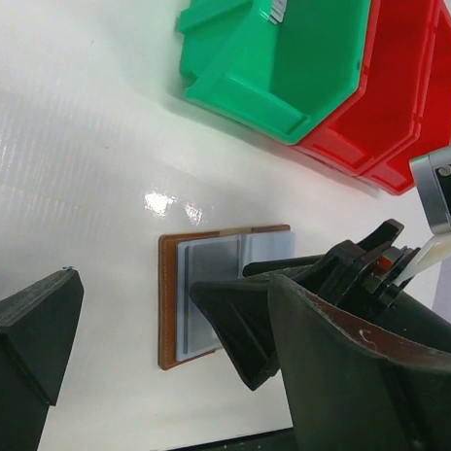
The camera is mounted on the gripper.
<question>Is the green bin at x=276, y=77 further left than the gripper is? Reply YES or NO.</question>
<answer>NO</answer>
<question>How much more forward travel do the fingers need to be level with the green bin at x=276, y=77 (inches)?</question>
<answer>9 inches</answer>
